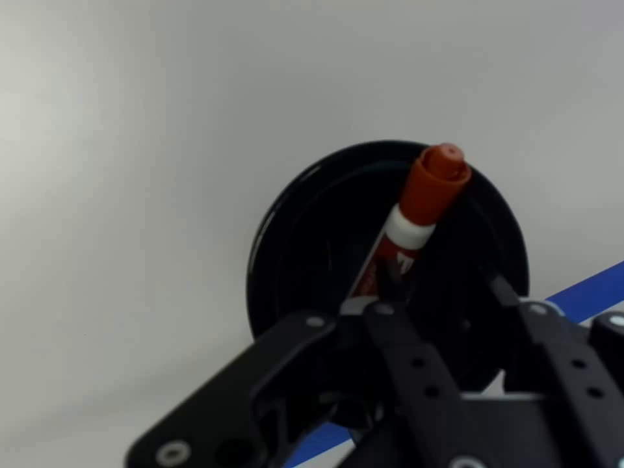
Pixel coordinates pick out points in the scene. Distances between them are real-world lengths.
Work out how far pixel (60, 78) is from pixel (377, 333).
19.6 cm or so.

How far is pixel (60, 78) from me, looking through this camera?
About 22.6 cm from the camera.

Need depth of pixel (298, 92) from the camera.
I'd estimate 24.5 cm.

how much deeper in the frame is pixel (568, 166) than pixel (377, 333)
16.3 cm, approximately.

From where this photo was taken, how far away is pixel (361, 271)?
That's 18.4 cm.

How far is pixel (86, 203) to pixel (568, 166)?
26.4 cm or so.

